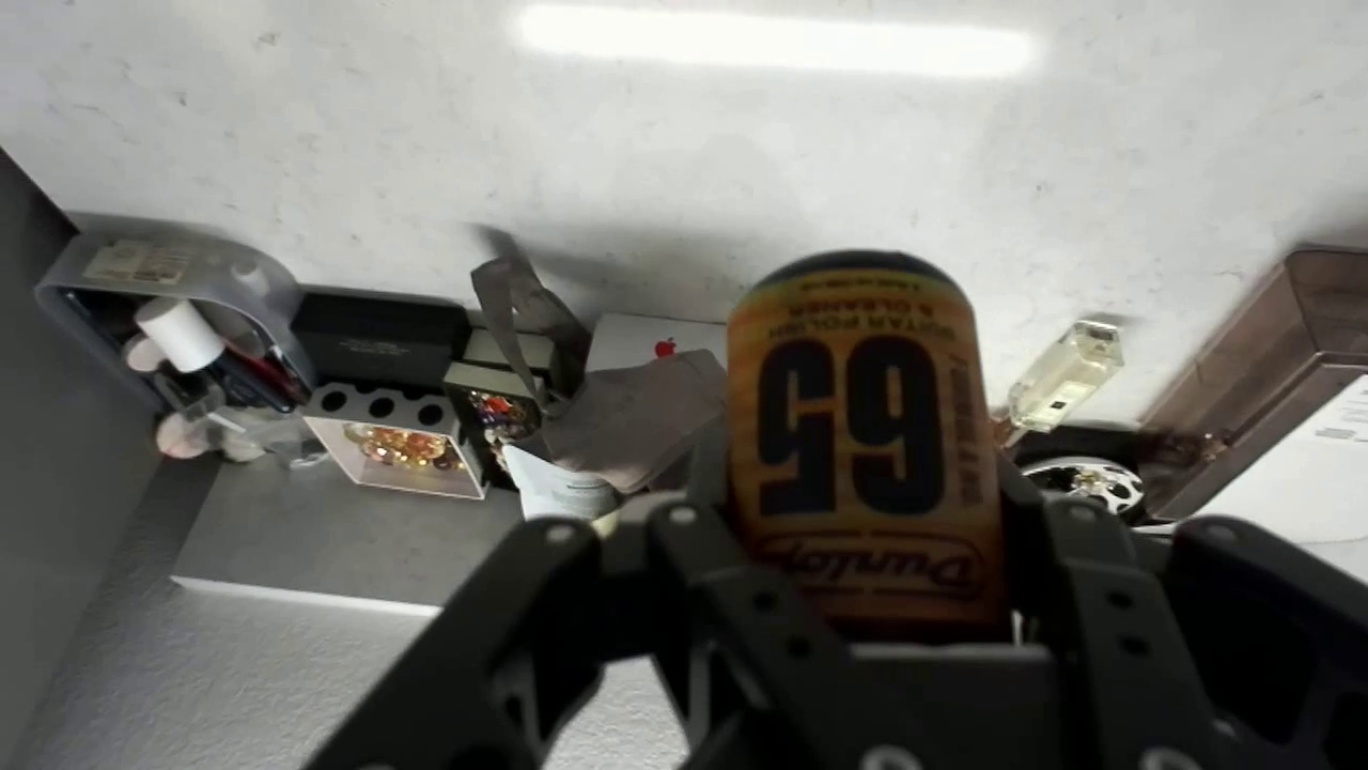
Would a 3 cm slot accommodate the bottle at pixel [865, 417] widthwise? No
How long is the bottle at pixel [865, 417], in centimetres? I'd say 6.7 cm.
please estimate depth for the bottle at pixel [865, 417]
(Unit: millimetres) Its depth is about 130 mm.
